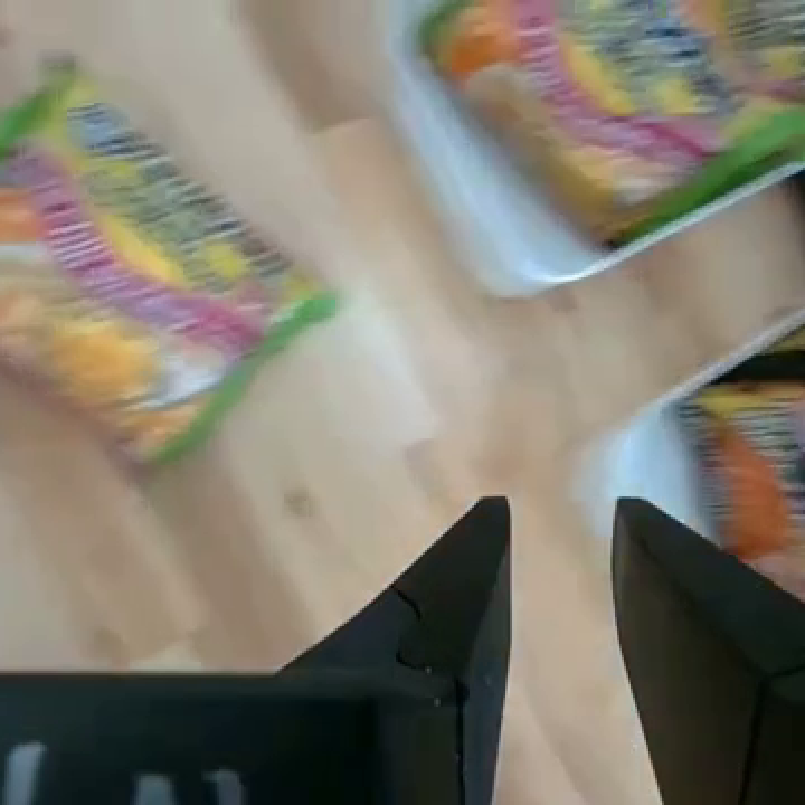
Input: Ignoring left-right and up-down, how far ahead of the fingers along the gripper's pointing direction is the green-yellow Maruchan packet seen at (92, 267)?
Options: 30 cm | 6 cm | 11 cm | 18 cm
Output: 18 cm
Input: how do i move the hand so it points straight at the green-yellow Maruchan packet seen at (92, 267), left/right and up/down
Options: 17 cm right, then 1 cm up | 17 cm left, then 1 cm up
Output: 17 cm left, then 1 cm up
